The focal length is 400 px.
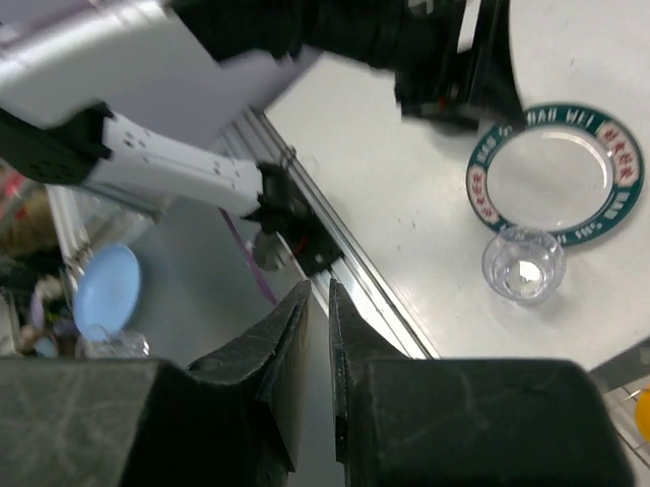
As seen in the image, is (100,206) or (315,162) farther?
(100,206)

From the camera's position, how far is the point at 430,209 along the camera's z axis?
0.59 metres

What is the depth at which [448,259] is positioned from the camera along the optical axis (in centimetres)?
55.5

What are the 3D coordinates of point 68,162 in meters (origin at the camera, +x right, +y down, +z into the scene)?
(-0.249, -0.074, 0.371)

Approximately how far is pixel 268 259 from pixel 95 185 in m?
0.35

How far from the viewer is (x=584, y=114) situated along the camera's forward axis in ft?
1.67

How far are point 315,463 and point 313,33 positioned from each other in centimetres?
53.7

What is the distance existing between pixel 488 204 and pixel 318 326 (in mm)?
303

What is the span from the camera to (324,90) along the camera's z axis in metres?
0.74

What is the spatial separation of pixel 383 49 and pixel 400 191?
12.74 inches

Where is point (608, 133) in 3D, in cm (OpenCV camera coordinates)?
(34.3, -13.4, 49.1)

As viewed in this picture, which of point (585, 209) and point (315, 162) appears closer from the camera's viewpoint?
point (585, 209)

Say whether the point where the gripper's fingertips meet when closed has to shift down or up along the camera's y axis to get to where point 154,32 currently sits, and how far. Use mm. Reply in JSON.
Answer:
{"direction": "up", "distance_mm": 163}

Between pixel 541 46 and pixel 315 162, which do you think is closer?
pixel 541 46

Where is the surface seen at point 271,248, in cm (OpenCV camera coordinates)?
(-10.5, 1.2, 68.4)

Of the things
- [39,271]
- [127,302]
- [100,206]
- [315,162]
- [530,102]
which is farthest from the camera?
[39,271]

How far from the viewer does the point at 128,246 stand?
0.86 meters

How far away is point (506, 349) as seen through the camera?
0.49m

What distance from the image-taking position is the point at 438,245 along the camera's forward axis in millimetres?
566

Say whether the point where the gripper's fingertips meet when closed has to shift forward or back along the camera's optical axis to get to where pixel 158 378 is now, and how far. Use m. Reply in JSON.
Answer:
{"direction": "back", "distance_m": 0.110}

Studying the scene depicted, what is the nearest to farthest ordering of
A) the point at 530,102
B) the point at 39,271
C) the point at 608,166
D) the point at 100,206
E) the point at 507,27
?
the point at 507,27 < the point at 608,166 < the point at 530,102 < the point at 100,206 < the point at 39,271

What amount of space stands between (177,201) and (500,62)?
0.69 metres

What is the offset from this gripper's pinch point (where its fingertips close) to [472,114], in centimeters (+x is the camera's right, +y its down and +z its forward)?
(12.1, -12.4, 18.0)

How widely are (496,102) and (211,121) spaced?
613 millimetres

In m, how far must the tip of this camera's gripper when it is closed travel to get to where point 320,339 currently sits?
0.47

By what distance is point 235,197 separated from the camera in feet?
1.68

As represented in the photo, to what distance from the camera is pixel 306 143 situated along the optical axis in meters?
0.73
